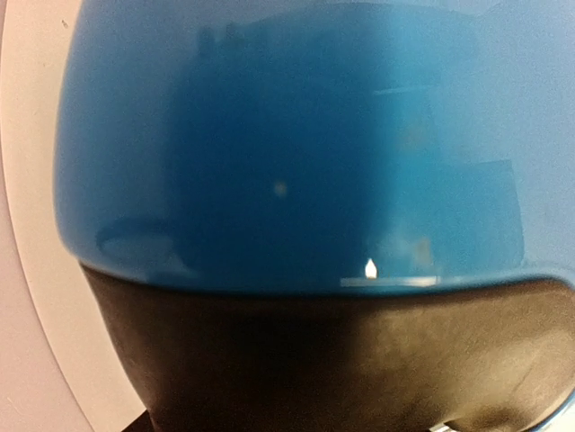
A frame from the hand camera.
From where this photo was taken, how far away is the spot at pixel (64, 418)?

0.219 m

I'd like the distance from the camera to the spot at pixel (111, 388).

0.249 m

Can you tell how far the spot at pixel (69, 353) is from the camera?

0.241 m

